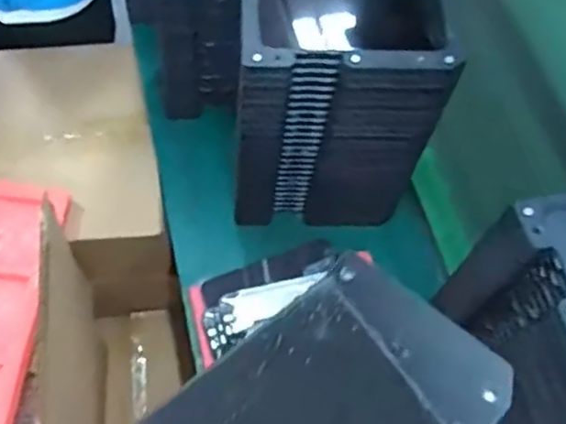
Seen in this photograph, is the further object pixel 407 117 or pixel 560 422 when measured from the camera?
pixel 407 117

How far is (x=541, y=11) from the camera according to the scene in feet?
3.575

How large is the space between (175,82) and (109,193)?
7.99 inches

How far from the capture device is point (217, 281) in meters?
0.753

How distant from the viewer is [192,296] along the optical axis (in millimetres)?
751

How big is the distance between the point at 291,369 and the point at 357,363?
0.112ft

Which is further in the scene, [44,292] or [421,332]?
[44,292]

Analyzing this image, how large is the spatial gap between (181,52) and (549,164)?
45.6 centimetres

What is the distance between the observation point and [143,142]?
943 mm

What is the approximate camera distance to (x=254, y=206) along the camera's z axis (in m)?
0.746

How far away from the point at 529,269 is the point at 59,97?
66.9cm

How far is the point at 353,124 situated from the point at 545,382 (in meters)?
0.277

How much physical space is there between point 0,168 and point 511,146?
66.5 cm

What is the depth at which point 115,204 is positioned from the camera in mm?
932

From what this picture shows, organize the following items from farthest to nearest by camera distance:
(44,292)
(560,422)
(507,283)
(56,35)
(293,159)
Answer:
(56,35) → (293,159) → (44,292) → (507,283) → (560,422)

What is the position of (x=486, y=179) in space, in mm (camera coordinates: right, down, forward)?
(248, -39, 853)

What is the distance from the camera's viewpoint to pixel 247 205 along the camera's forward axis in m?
0.742

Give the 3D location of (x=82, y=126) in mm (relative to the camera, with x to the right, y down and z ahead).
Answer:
(-284, -121, 924)

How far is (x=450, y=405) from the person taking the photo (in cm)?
33.3

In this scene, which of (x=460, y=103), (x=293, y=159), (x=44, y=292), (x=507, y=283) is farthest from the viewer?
(x=460, y=103)

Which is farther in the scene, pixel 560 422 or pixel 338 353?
pixel 560 422

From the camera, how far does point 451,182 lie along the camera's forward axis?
869mm

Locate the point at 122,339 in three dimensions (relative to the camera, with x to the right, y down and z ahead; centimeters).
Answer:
(-25.7, 20.4, 104.9)
